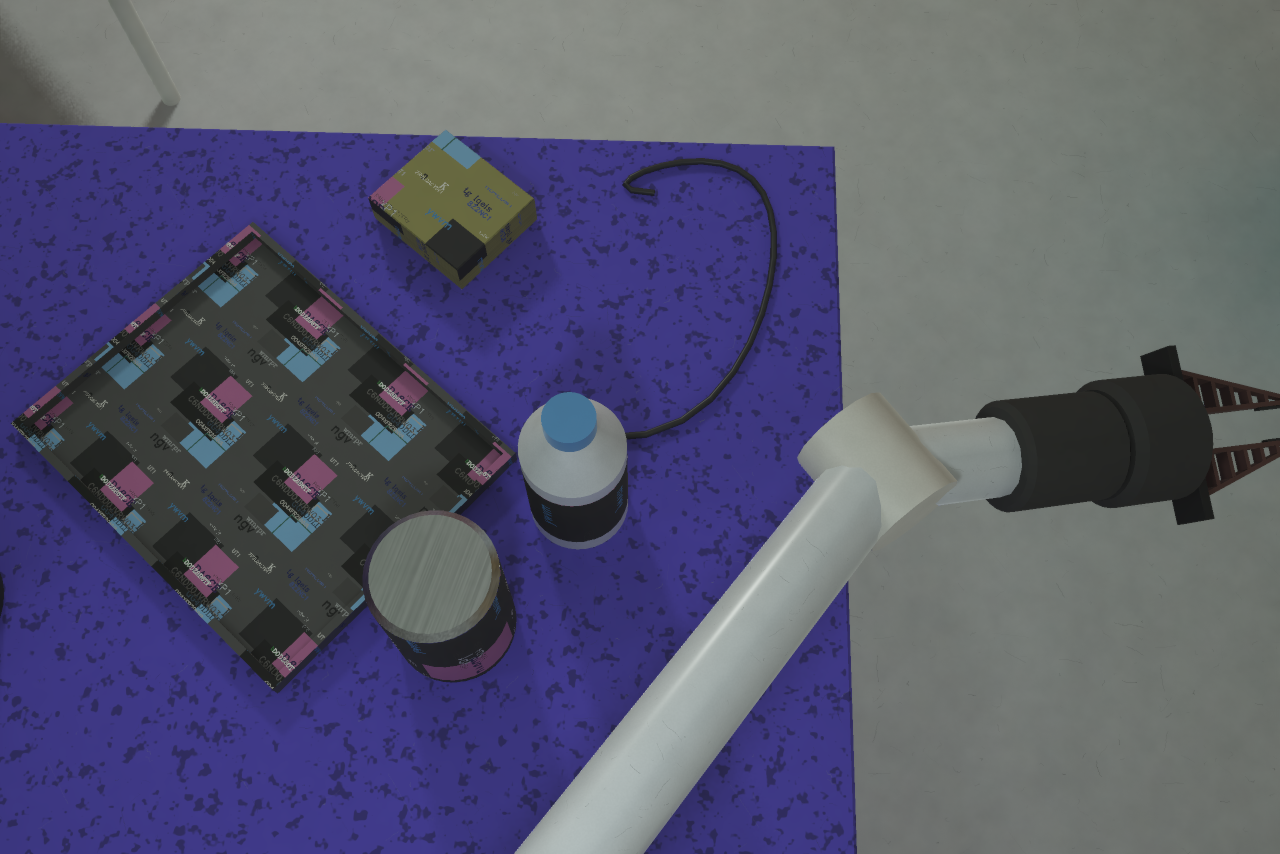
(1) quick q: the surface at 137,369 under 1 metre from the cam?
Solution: Yes.
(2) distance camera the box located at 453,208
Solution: 0.871 metres.
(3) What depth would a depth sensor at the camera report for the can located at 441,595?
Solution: 0.681 metres.
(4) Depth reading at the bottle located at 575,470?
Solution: 0.707 metres.
